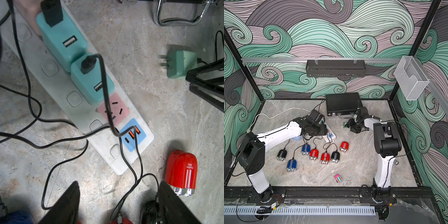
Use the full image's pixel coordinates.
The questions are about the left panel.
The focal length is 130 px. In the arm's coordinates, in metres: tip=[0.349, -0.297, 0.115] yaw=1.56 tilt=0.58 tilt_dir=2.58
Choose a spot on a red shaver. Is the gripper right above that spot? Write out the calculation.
Red shaver: at (182, 170)
Going straight down, the gripper lands at: (101, 156)
Error right in the image ≈ 0.136 m
Error up in the image ≈ -0.036 m
Image right, in the arm's axes = (cos(yaw), sin(yaw)) = (cos(1.56), sin(1.56)) = (0.011, 1.000)
Image up, in the arm's axes = (-sin(yaw), cos(yaw)) = (-1.000, 0.011)
Move = error right · image right + error up · image up = 0.136 · (0.011, 1.000) + (-0.036) · (-1.000, 0.011) = (0.037, 0.136) m
Goal = tip + move = (0.349, -0.297) + (0.037, 0.136) = (0.386, -0.161) m
Distance to move = √(0.037² + 0.136²) = 0.141 m
Lined up (within 0.02 m)? 0.141 ≥ 0.02, so no
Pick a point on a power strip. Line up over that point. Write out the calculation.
Power strip: at (58, 83)
Going straight down, the gripper lands at: (101, 156)
Error right in the image ≈ -0.052 m
Error up in the image ≈ 0.085 m
Image right, in the arm's axes = (cos(yaw), sin(yaw)) = (cos(1.56), sin(1.56)) = (0.011, 1.000)
Image up, in the arm's axes = (-sin(yaw), cos(yaw)) = (-1.000, 0.011)
Move = error right · image right + error up · image up = -0.052 · (0.011, 1.000) + 0.085 · (-1.000, 0.011) = (-0.086, -0.051) m
Goal = tip + move = (0.349, -0.297) + (-0.086, -0.051) = (0.263, -0.348) m
Distance to move = √((-0.086)² + (-0.051)²) = 0.100 m
Lined up already (within 0.02 m)? 0.100 ≥ 0.02, so no
